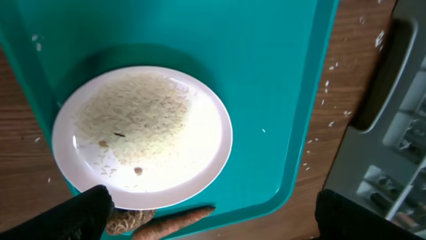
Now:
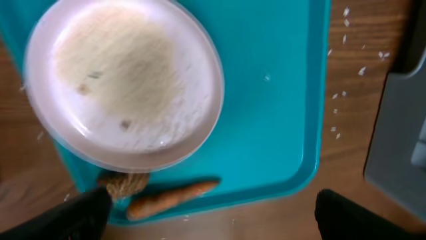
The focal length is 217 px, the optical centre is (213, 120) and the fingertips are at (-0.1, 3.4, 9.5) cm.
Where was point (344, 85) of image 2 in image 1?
[317, 133]
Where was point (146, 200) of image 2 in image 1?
[152, 228]
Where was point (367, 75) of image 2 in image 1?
[334, 126]
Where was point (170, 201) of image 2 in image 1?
[172, 227]
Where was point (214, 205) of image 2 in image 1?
[207, 228]
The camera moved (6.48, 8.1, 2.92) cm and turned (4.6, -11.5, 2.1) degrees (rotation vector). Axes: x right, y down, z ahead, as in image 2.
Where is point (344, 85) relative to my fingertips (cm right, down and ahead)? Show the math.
Same point in image 1: (317, 133)
Lens distortion: small
Without the rotation = (317, 133) rotated by (-4.6, 11.5, -2.1) degrees = (379, 148)
Shift in y = 148 - 85 = 63 px
Pixels from centre = 148 - 120 = 28 px
Depth = (focal length × move down - pixels from centre × move ahead) / shift = (217 × 8.1 - 28 × 2.92) / 63 = (1757.7 - 81.76) / 63 = 1675.94 / 63 = 26.6 cm
Right of the camera = (x - centre x) × depth / focal length = (344 - 213) × 26.6 / 217 = 16.1 cm
Down from the camera = (y - centre y) × depth / focal length = (85 - 120) × 26.6 / 217 = -4.3 cm
From the fingertips = (right, down, depth) - fingertips = (16.1, -4.3, 26.6) - (-0.1, 3.4, 9.5) = (16.2, -7.7, 17.1) cm
If I closed now, would that point be between the fingertips? no
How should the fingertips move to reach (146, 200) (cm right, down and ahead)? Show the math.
Same point in image 1: (152, 228)
Lens distortion: small
Without the rotation = (152, 228) rotated by (-4.6, 11.5, -2.1) degrees = (200, 248)
Shift in x = 200 - 146 = 54 px
Pixels from centre = 200 - 213 = -13 px
Depth = (focal length × move right - pixels from centre × move ahead) / shift = (217 × 6.48 - (-13) × 2.92) / 54 = (1406.16 - (-37.96)) / 54 = 1444.12 / 54 = 26.7 cm
Right of the camera = (x - centre x) × depth / focal length = (146 - 213) × 26.7 / 217 = -8.2 cm
Down from the camera = (y - centre y) × depth / focal length = (200 - 120) × 26.7 / 217 = 9.8 cm
From the fingertips = (right, down, depth) - fingertips = (-8.2, 9.8, 26.7) - (-0.1, 3.4, 9.5) = (-8.1, 6.4, 17.2) cm
If I closed now, would that point be between the fingertips? no
